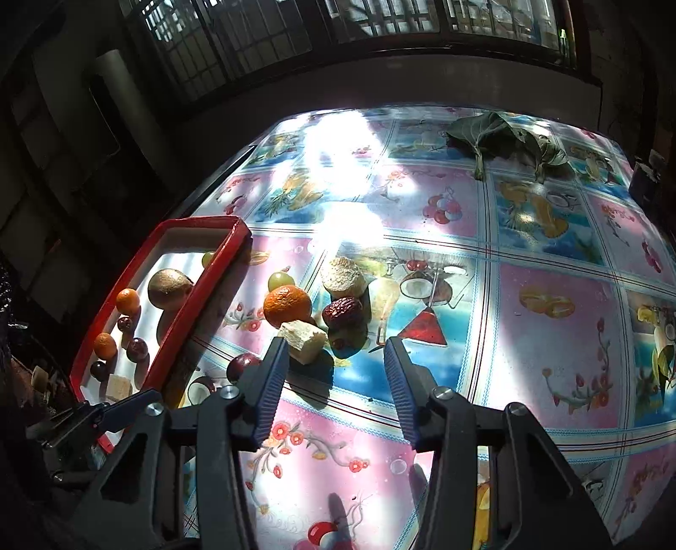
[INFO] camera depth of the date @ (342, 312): 7 in
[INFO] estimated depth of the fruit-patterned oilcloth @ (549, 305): 6 in
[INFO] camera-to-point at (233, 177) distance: 18 in
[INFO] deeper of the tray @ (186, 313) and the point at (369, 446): the tray @ (186, 313)
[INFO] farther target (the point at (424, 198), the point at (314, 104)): the point at (314, 104)
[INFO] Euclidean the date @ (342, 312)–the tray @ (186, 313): 6 in
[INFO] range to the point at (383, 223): 10 in
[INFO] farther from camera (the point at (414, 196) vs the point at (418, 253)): the point at (414, 196)
